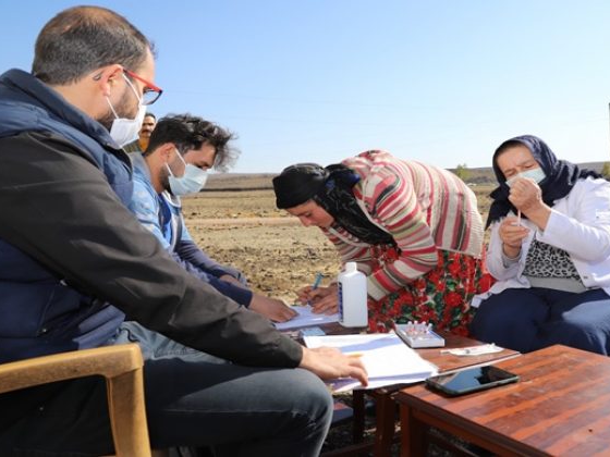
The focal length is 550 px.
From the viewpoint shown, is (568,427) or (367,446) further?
(367,446)

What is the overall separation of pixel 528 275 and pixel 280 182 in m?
1.44

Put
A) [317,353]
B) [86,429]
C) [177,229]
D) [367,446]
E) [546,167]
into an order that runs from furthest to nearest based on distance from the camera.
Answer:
[177,229], [546,167], [367,446], [317,353], [86,429]

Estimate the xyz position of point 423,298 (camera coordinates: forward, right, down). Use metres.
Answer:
(2.89, 0.62, 0.37)

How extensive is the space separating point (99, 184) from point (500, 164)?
2.33 m

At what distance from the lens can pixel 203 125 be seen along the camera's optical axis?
321 centimetres

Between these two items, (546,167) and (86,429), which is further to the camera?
(546,167)

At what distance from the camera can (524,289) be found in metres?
2.92

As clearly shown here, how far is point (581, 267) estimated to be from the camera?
2706mm

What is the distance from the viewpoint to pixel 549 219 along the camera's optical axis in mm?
2618

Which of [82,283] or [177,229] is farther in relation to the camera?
[177,229]

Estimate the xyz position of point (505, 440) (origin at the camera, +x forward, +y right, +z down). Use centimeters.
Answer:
(135, 50, 52)

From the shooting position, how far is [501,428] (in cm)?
140

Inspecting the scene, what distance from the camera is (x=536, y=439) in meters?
1.33

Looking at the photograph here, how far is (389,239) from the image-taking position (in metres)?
3.04

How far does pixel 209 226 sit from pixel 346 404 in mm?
17616

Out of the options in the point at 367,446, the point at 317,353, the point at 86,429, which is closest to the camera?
the point at 86,429

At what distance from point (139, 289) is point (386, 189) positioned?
1.57 metres

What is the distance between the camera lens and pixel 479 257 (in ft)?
10.1

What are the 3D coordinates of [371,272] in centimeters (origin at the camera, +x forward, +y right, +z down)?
(316, 38, 25)

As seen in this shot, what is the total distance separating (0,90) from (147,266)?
665 mm

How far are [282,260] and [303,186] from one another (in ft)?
25.2

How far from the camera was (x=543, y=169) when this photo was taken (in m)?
2.88
